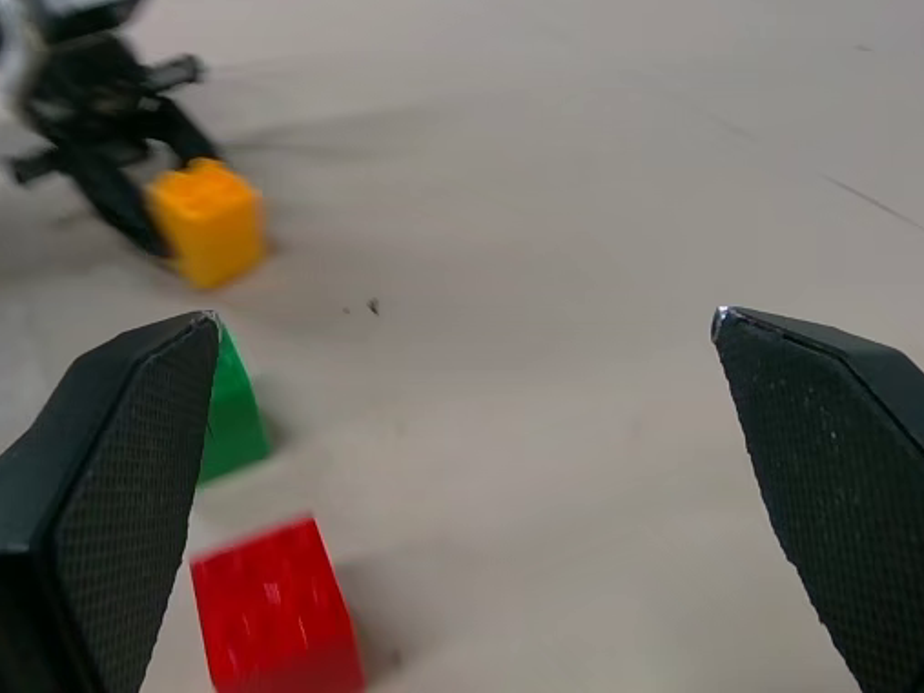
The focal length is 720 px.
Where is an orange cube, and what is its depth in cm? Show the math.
Position in the image: (203, 205)
Opposite edges: (188, 166), (237, 274)
Size in the image = √((237 - 188)² + (274 - 166)²) = 119 px
True size ≈ 4.9 cm
Depth = focal length × true size / size in the image = 720 × 4.9 / 119 = 29.6 cm
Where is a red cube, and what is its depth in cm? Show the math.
Position in the image: (272, 611)
Opposite edges: (203, 632), (344, 602)
Size in the image = √((344 - 203)² + (632 - 602)²) = 144 px
True size ≈ 3.0 cm
Depth = focal length × true size / size in the image = 720 × 3.0 / 144 = 15.0 cm
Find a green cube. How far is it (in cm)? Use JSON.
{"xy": [236, 442], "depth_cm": 21.7}
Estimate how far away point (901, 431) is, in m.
0.065
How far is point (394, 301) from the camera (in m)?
0.288
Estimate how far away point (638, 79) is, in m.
0.445
